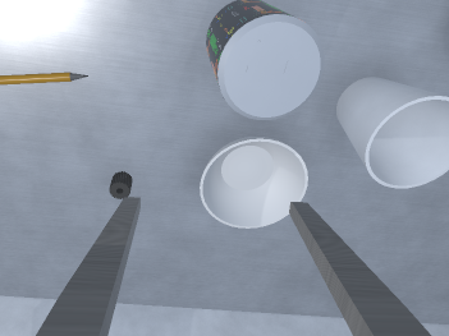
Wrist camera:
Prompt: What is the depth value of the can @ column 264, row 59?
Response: That's 23.6 cm.

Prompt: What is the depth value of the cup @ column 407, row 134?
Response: That's 36.7 cm.

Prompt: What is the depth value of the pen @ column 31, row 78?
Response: That's 31.5 cm.

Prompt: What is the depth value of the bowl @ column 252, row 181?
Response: That's 41.7 cm.

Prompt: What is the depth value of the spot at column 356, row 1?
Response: That's 33.1 cm.

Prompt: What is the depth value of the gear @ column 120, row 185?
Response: That's 37.4 cm.

